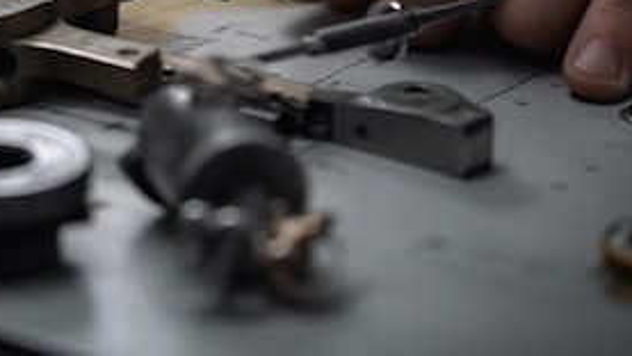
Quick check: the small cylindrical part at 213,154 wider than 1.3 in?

nope

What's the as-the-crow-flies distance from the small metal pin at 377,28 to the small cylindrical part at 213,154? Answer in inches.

3.9 in

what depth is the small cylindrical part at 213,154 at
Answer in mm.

587 mm

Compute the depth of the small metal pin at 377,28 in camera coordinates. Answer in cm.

67.4 cm

